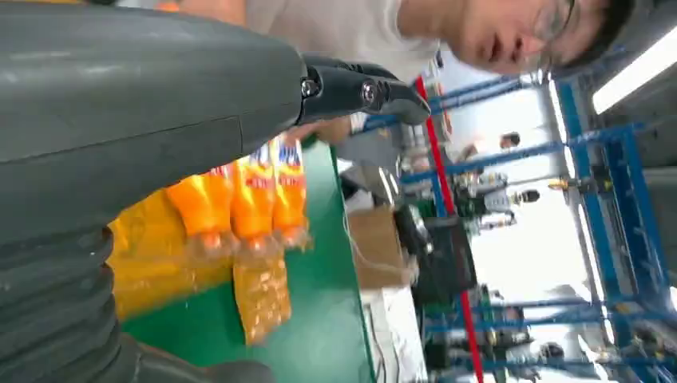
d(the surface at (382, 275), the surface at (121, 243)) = 580 millimeters
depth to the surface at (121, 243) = 329 millimeters
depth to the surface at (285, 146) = 511 millimeters
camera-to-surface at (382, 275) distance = 801 millimeters
